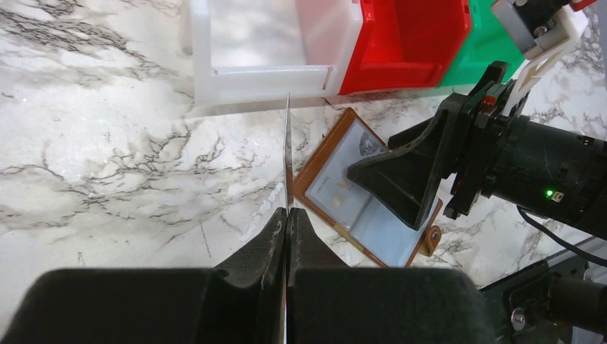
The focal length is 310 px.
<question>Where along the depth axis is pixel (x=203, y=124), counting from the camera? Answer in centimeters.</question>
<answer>25.0 cm</answer>
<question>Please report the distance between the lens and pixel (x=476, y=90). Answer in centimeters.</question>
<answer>24.8 cm</answer>
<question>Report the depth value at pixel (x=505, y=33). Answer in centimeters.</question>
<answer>35.2 cm</answer>
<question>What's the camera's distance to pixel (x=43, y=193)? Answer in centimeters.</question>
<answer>20.4 cm</answer>
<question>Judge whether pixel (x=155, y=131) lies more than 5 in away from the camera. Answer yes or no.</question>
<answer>yes</answer>
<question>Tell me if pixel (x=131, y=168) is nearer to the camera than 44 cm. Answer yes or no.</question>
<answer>yes</answer>
